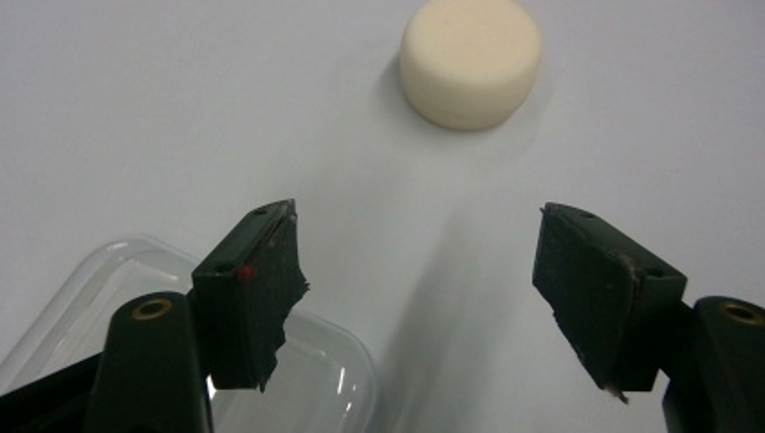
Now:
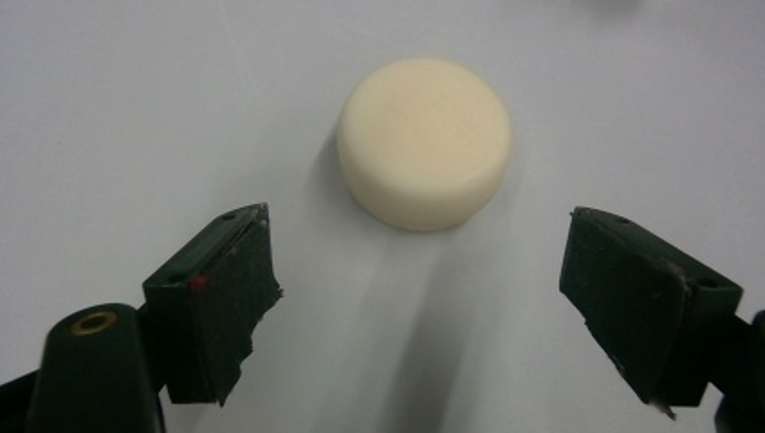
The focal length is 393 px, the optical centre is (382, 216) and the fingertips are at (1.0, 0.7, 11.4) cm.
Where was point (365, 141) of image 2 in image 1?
[423, 44]
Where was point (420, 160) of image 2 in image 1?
[465, 59]
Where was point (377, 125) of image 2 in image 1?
[433, 34]
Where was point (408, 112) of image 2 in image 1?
[458, 26]
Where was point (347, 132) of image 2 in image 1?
[409, 40]
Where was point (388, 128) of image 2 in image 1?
[442, 36]
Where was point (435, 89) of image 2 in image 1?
[481, 10]
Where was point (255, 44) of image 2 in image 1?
out of view
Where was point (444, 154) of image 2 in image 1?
[485, 55]
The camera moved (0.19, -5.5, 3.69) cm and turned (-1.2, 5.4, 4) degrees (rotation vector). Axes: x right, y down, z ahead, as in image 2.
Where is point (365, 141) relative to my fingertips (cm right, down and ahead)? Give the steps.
Match in image 1: (423, 44)
Lens distortion: small
With the camera's turn undone = (423, 44) rotated by (1.2, -5.4, -4) degrees = (374, 34)
Parallax in y = 34 - 141 = -107 px
Pixels from centre = 34 - 216 = -182 px
Depth = (focal length * move down - pixels from centre * move ahead) / parallax = (393 * (-5.5) - (-182) * 3.69) / (-107) = (-2161.5 - (-671.58)) / (-107) = -1489.92 / (-107) = 13.9 cm
Right of the camera = (x - centre x) * depth / focal length = (365 - 382) * 13.9 / 393 = -0.6 cm
Down from the camera = (y - centre y) * depth / focal length = (141 - 216) * 13.9 / 393 = -2.7 cm
From the fingertips = (right, down, depth) - fingertips = (-0.6, -2.7, 13.9) - (1.0, 0.7, 11.4) = (-1.6, -3.4, 2.5) cm
Is that point where the fingertips would close? no
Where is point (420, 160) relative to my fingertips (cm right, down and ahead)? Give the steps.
Match in image 1: (465, 59)
Lens distortion: small
With the camera's turn undone = (465, 59) rotated by (1.2, -5.4, -4) degrees = (416, 48)
Parallax in y = 48 - 160 = -112 px
Pixels from centre = 48 - 216 = -168 px
Depth = (focal length * move down - pixels from centre * move ahead) / parallax = (393 * (-5.5) - (-168) * 3.69) / (-112) = (-2161.5 - (-619.92)) / (-112) = -1541.58 / (-112) = 13.8 cm
Right of the camera = (x - centre x) * depth / focal length = (420 - 382) * 13.8 / 393 = 1.3 cm
Down from the camera = (y - centre y) * depth / focal length = (160 - 216) * 13.8 / 393 = -2.0 cm
From the fingertips = (right, down, depth) - fingertips = (1.3, -2.0, 13.8) - (1.0, 0.7, 11.4) = (0.3, -2.7, 2.4) cm
Is that point where the fingertips would close? no
